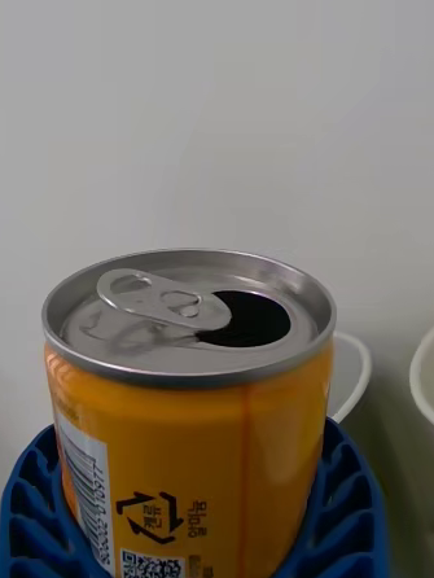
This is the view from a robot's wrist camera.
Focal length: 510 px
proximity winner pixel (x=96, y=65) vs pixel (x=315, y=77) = Pixel (x=315, y=77)
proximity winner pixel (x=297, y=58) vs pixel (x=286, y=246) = Pixel (x=297, y=58)
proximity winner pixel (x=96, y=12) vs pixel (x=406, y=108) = Pixel (x=406, y=108)
